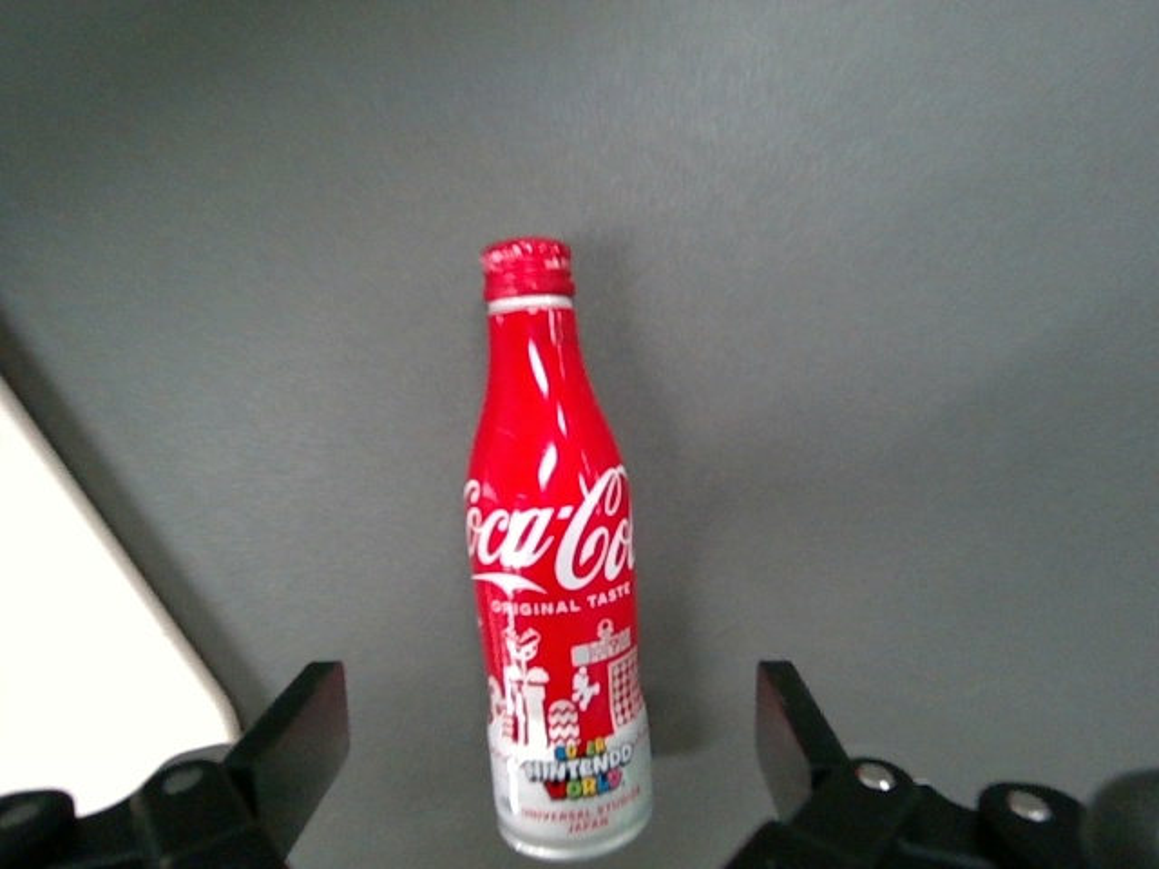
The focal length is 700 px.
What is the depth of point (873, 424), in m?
0.242
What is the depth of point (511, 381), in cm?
20.5
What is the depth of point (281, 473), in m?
0.251
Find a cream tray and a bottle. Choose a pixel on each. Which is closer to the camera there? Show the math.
Cream tray: at (75, 614), depth ≈ 25.4 cm
Bottle: at (547, 544), depth ≈ 19.8 cm
Compare the depths: 19.8 < 25.4
Closer to the camera: bottle
